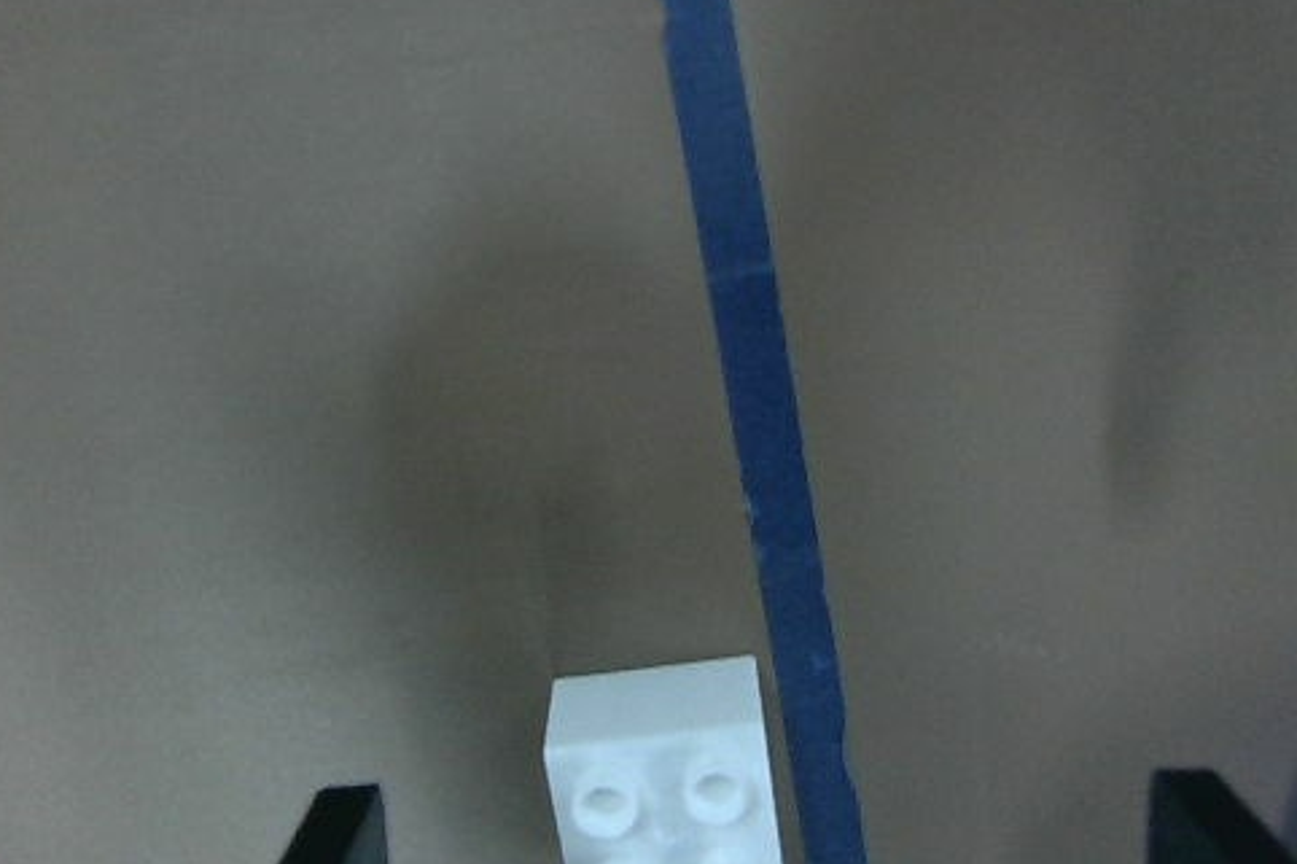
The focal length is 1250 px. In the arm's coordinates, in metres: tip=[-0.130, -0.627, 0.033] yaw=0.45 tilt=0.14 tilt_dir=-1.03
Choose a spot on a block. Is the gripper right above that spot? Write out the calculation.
Block: at (657, 754)
Spot straight below the gripper: (745, 713)
Gap right in the image ≈ -0.013 m
Gap up in the image ≈ -0.005 m
Image right, in the arm's axes = (cos(yaw), sin(yaw)) = (cos(0.45), sin(0.45)) = (0.900, 0.435)
Image up, in the arm's axes = (-sin(yaw), cos(yaw)) = (-0.435, 0.900)
Move = gap right × image right + gap up × image up = -0.013 × (0.900, 0.435) + (-0.005) × (-0.435, 0.900) = (-0.010, -0.010) m
New position = tip + move = (-0.130, -0.627) + (-0.010, -0.010) = (-0.140, -0.637) m
Distance to move = √((-0.010)² + (-0.010)²) = 0.014 m
Lined up (within 0.02 m)? 0.014 < 0.02, so yes
